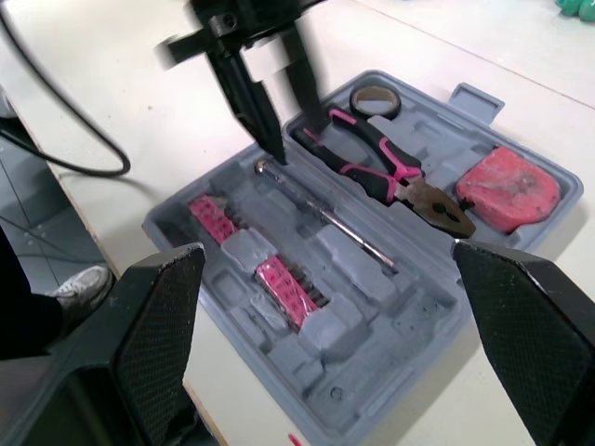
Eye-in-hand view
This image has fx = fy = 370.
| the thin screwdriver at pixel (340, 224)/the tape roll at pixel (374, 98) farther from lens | the tape roll |
